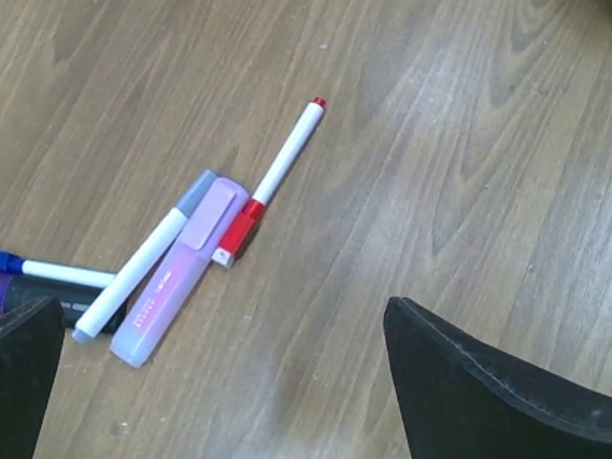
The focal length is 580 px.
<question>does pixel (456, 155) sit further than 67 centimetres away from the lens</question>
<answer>nope</answer>
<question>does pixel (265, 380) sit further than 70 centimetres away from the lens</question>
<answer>nope</answer>
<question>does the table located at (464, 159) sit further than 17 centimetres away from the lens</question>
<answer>yep</answer>
